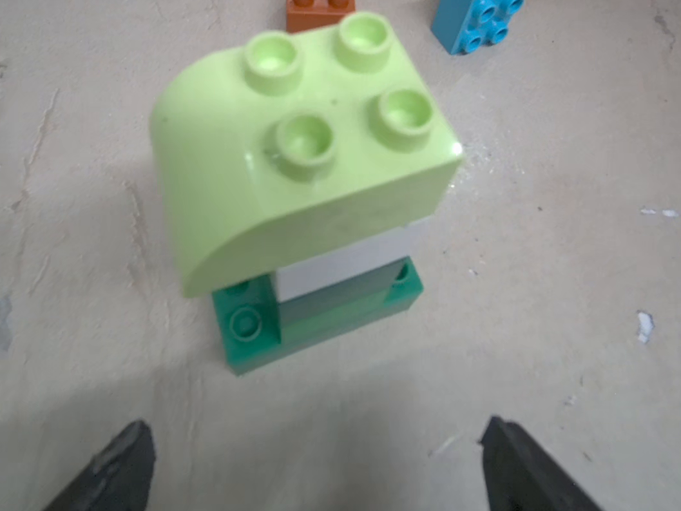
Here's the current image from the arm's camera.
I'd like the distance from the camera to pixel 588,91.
0.193 meters
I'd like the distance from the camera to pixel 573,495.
0.080 meters
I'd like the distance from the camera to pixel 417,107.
0.068 meters
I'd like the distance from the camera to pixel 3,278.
0.139 meters
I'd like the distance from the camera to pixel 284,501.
0.124 meters
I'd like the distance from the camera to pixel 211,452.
0.126 meters
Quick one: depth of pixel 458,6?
0.179 meters
